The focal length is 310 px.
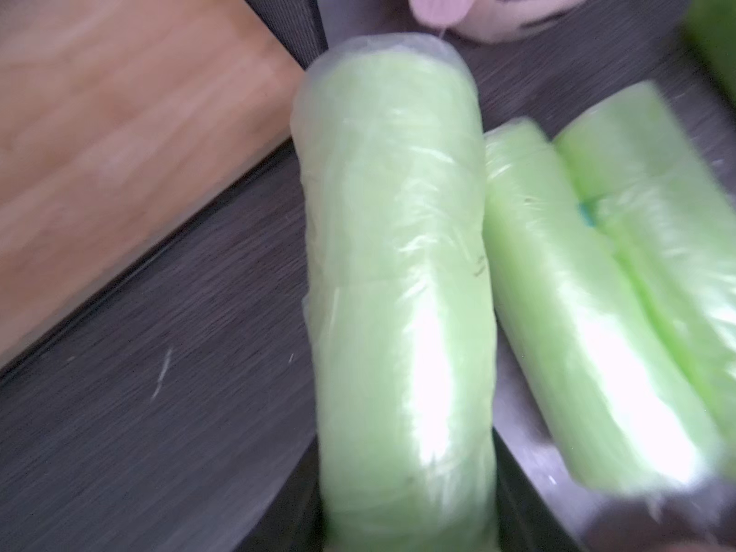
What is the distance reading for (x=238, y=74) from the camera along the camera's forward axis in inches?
6.10

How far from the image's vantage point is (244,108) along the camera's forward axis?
15.4 cm

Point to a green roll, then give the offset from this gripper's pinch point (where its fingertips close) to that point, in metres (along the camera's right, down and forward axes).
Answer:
[396,286], offset (-0.005, -0.045, -0.036)

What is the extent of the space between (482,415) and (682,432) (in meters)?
0.09

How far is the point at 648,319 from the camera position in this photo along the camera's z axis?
4.01 inches

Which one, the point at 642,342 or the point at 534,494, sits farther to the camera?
the point at 642,342

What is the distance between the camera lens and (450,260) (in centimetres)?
6.4

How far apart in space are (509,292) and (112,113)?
19.3 cm

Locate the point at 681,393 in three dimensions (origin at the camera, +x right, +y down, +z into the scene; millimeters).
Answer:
(107, 38, 95)

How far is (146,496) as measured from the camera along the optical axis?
150mm

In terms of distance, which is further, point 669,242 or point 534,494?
point 669,242

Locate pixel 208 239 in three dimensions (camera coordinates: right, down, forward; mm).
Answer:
(-78, -17, 162)

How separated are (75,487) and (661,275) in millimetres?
253

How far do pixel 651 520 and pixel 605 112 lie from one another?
169mm

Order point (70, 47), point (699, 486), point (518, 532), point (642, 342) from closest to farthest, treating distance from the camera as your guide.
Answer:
point (518, 532), point (642, 342), point (699, 486), point (70, 47)

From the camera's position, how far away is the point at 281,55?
0.508 ft

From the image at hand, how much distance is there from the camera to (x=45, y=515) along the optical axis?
0.501ft

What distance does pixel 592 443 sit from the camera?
0.334ft
